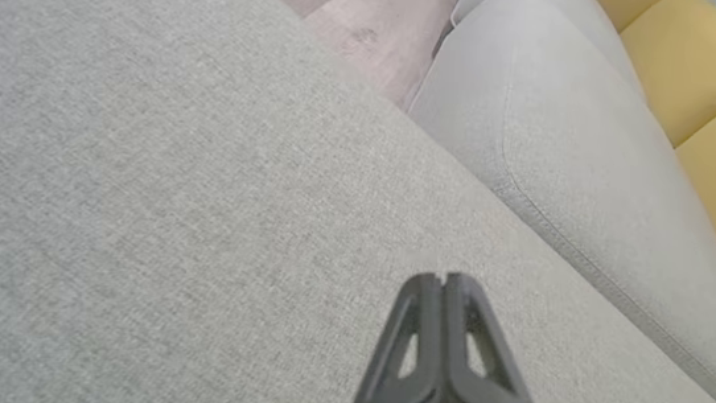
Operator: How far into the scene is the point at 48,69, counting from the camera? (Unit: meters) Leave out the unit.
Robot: 0.230
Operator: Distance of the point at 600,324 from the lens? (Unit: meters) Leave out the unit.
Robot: 0.394
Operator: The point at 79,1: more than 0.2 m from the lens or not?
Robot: Yes
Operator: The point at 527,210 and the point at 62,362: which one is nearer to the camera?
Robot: point at 62,362
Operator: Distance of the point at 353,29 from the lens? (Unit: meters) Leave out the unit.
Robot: 1.570
